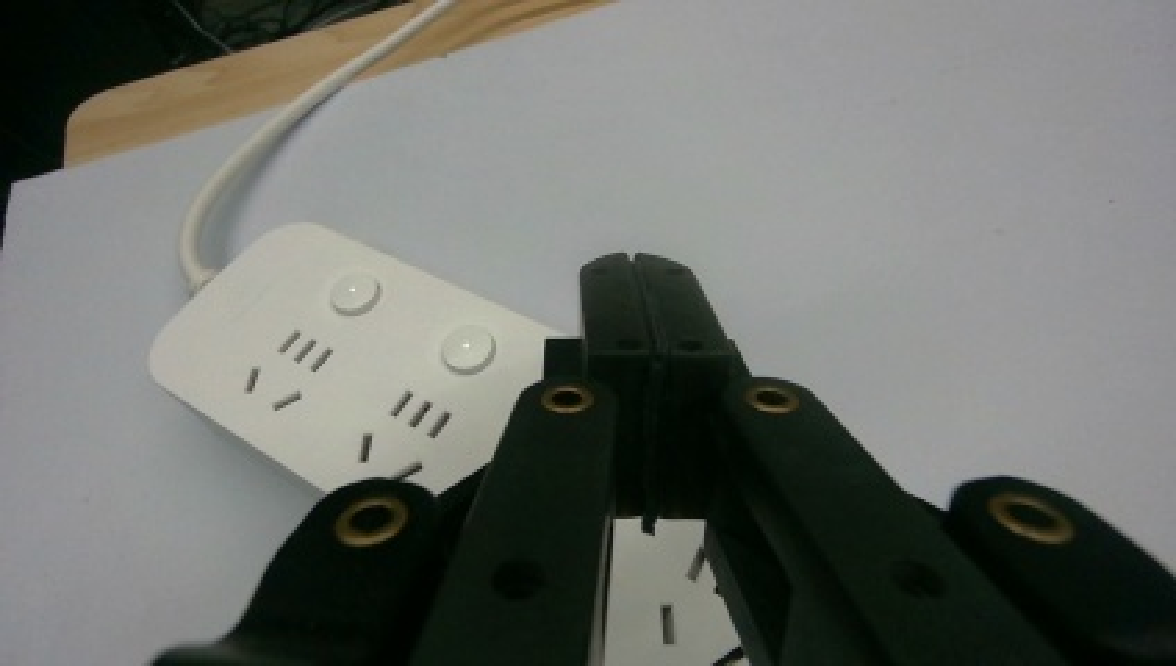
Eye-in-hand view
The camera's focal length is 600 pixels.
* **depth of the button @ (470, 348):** 17 centimetres.
